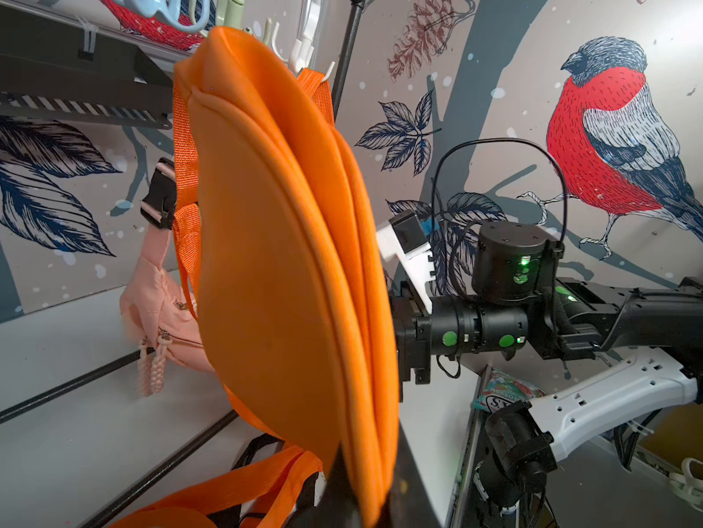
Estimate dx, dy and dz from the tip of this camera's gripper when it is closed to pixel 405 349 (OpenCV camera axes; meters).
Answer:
(0.039, 0.017, 0.147)

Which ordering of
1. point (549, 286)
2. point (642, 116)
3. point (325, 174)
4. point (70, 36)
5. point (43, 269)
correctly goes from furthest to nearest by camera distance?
point (43, 269) > point (642, 116) > point (70, 36) > point (549, 286) > point (325, 174)

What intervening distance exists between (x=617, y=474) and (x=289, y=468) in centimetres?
64.6

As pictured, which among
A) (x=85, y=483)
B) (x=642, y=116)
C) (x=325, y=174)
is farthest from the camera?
(x=642, y=116)

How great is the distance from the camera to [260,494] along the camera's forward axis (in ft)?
1.23

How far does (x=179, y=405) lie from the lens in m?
0.47

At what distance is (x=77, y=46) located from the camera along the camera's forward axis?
427 mm

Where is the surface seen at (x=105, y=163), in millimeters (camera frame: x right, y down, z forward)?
(-443, -172, 565)

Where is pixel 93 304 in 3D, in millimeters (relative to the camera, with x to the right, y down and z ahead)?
(-474, 70, 582)

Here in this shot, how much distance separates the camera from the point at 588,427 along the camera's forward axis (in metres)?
0.37

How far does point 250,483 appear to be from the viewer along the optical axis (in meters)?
0.37

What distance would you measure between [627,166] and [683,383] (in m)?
0.34

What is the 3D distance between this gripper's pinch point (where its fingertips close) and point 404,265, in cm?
19.1

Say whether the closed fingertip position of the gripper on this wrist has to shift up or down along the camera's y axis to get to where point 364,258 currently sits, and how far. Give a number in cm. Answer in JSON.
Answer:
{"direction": "up", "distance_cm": 5.0}

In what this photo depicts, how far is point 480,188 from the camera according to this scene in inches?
24.21

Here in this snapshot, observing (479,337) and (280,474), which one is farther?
(280,474)

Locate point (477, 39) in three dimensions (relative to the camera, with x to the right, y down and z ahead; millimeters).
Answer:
(241, -401, 541)

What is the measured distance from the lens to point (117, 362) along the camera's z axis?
1.611ft

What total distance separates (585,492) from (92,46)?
103.9cm

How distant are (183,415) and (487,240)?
1.555 feet

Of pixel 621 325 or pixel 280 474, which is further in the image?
pixel 280 474

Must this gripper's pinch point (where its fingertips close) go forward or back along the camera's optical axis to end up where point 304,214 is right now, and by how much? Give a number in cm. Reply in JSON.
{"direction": "back", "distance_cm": 2.8}

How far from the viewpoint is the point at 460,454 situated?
0.51 meters

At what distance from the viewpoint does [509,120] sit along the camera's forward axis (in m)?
0.55

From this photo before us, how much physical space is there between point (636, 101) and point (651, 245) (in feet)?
0.79

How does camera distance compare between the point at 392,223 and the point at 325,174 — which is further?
the point at 392,223

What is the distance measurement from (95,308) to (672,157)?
3.421 ft
